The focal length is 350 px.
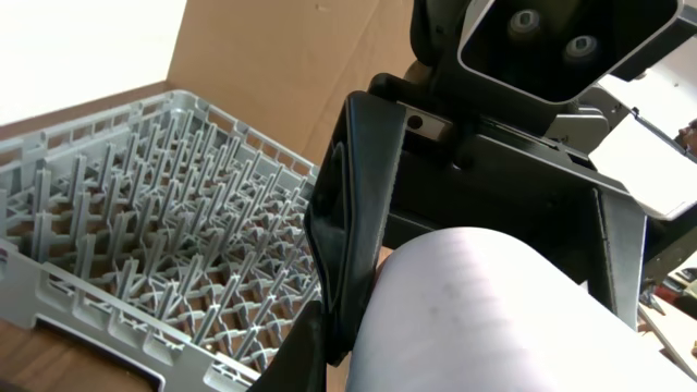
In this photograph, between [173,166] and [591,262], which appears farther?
[173,166]

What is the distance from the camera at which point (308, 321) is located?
0.260 ft

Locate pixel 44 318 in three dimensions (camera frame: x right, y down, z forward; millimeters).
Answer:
(-317, 126, 361)

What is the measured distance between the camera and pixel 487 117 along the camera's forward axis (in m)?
0.138

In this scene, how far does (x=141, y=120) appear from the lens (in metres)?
0.641

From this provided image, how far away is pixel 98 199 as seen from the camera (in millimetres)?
536

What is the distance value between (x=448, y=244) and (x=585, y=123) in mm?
191

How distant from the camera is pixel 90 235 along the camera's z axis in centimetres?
44.6

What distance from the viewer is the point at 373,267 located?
0.090 m

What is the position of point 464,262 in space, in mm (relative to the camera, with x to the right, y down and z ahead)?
(25, 15, 79)

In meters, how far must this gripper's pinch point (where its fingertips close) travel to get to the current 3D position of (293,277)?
0.524

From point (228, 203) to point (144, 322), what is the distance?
0.344 metres

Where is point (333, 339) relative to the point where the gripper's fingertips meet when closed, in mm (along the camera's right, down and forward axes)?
(-3, 0, -12)

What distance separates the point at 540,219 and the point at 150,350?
1.272 ft

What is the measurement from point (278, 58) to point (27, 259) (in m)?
0.697

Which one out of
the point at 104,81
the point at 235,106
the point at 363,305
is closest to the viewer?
the point at 363,305

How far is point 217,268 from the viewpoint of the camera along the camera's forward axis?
21.48 inches

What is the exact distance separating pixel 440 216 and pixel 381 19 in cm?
79.2

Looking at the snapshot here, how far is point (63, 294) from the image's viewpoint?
35.1 centimetres

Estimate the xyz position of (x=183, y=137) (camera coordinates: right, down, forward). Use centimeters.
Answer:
(-34.7, -12.2, 72.9)

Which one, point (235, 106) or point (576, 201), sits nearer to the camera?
point (576, 201)

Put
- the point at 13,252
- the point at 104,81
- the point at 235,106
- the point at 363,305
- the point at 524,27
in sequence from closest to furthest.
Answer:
the point at 363,305, the point at 524,27, the point at 13,252, the point at 104,81, the point at 235,106

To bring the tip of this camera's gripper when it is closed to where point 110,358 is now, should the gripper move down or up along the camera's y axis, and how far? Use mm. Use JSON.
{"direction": "down", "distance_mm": 147}

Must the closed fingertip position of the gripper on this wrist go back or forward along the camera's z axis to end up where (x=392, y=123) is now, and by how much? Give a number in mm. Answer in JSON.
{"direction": "forward", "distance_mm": 20}

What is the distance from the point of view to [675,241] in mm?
345

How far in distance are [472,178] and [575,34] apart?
0.058 metres
